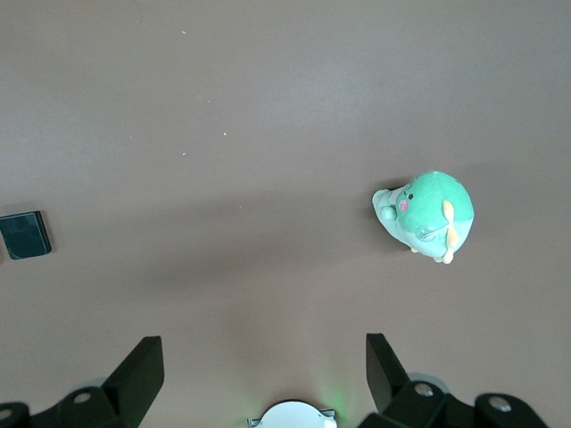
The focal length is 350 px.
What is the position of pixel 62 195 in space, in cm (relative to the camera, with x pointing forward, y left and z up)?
(63.6, 42.0, 3.7)

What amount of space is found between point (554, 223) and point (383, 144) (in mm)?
362

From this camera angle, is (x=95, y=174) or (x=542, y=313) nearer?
(x=95, y=174)

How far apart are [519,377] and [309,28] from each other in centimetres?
80.8

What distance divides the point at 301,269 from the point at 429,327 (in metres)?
0.290

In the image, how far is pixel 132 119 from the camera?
606 mm

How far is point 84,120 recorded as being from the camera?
0.606 meters

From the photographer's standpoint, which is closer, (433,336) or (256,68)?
(256,68)

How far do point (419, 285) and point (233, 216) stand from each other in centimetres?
38.6

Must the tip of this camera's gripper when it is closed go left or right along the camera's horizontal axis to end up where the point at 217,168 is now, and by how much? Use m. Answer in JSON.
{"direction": "left", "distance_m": 0.117}

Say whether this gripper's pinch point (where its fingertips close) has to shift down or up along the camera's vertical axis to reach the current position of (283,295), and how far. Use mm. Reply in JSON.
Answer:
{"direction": "down", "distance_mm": 98}

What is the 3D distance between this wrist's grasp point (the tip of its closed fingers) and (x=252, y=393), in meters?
0.655

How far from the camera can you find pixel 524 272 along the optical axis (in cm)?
66.6

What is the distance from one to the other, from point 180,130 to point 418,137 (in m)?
0.422

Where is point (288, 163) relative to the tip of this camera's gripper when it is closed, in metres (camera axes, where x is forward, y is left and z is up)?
(0.458, -0.012, 0.153)

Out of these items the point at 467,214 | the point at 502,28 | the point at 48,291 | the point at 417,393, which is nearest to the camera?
the point at 417,393

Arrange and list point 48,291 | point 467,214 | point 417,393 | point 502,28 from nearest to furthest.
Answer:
point 417,393, point 467,214, point 502,28, point 48,291

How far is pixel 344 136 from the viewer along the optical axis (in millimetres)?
611

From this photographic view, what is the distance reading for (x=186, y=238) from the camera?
25.76 inches

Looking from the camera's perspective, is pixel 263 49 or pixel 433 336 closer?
pixel 263 49

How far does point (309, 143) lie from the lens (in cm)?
61.4

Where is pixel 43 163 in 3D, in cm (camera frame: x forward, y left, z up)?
(62.3, 44.6, 9.5)

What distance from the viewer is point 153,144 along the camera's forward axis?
2.017ft

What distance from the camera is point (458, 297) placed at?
679 millimetres

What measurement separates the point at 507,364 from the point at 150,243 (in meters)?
0.766

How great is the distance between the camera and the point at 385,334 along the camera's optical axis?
0.698m

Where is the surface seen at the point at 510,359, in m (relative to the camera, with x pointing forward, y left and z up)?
(0.710, -0.463, -0.300)
